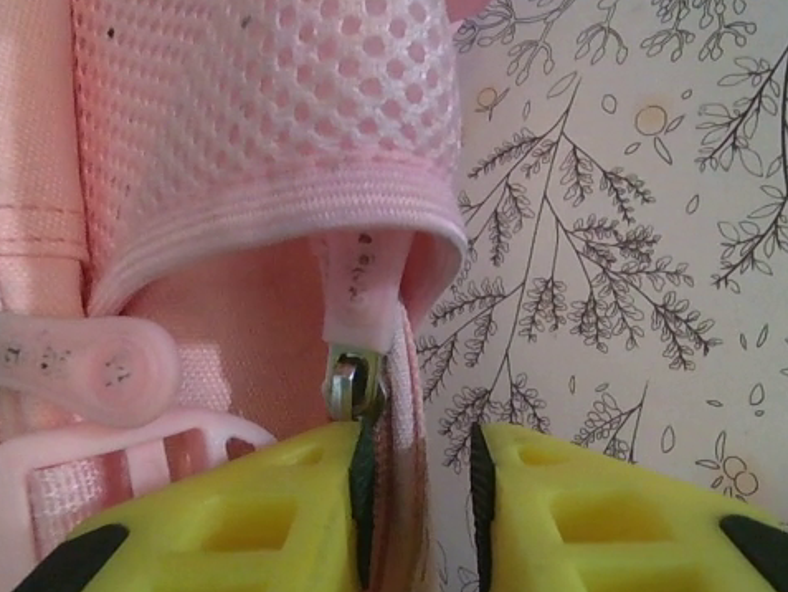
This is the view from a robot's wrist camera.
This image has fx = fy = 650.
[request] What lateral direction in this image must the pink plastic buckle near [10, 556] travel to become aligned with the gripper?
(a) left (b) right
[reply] (b) right
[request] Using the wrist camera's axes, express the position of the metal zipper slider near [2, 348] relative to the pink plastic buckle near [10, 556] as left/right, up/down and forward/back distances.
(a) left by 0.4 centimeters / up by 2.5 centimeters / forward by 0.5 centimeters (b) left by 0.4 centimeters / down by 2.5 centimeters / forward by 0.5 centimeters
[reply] (a) left by 0.4 centimeters / up by 2.5 centimeters / forward by 0.5 centimeters
